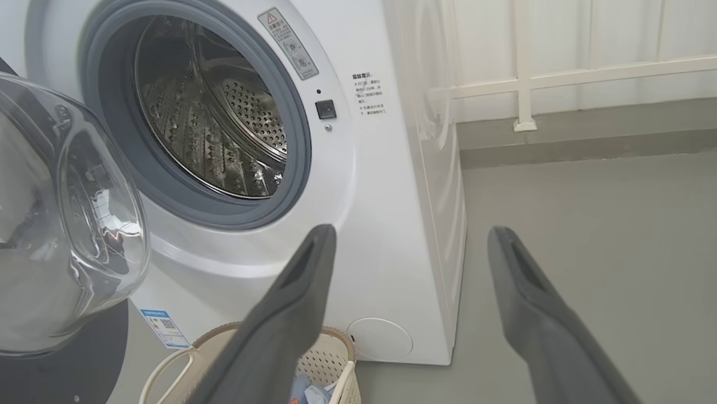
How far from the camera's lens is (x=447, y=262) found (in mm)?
625

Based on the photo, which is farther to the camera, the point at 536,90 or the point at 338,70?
the point at 536,90

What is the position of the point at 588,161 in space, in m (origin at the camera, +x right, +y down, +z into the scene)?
(0.727, -0.129, 1.159)

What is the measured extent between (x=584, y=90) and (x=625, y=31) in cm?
24.0

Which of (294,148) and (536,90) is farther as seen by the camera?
(536,90)

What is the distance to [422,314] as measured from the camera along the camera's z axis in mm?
588

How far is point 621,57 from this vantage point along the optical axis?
114.3 centimetres

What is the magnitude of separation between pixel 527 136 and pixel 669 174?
0.427m

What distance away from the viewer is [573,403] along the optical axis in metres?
0.060

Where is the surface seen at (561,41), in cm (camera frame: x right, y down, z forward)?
(65.3, -52.2, 119.1)

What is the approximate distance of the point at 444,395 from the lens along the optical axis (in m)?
0.622

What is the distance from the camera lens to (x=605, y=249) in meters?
0.806

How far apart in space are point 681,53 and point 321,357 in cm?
132.5

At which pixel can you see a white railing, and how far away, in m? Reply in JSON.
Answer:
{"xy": [643, 65], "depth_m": 1.116}

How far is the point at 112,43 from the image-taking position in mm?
541

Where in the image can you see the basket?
(337, 379)

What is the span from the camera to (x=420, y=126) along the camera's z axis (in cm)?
48.4

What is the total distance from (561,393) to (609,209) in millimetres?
1046
